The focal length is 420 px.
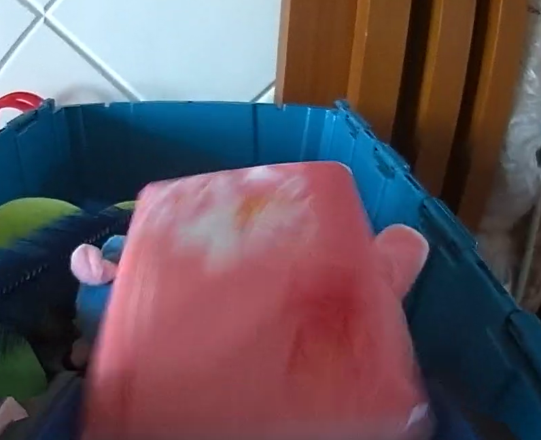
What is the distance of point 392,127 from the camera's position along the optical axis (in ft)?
2.379

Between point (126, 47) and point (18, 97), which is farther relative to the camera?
point (126, 47)

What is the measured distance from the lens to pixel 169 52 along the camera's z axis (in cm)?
71.6

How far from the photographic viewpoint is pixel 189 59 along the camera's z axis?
0.732 m

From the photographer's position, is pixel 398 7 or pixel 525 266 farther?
pixel 525 266

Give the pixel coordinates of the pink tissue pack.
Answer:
[259, 329]

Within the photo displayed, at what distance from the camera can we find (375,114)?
70.7 cm

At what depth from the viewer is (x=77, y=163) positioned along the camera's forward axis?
1.769 feet

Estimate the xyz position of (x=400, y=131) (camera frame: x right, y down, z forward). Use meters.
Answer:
(0.248, -0.171, 0.766)

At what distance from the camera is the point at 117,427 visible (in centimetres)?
8.2

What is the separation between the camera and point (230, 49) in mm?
741

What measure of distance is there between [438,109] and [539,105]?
0.294 meters

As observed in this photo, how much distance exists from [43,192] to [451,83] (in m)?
0.697

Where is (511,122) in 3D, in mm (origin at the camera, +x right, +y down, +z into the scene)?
(517, -218, 783)

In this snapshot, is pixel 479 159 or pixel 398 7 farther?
pixel 479 159

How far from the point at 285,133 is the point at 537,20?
0.676m

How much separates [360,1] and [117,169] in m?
0.475

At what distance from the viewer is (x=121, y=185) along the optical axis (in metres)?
0.558
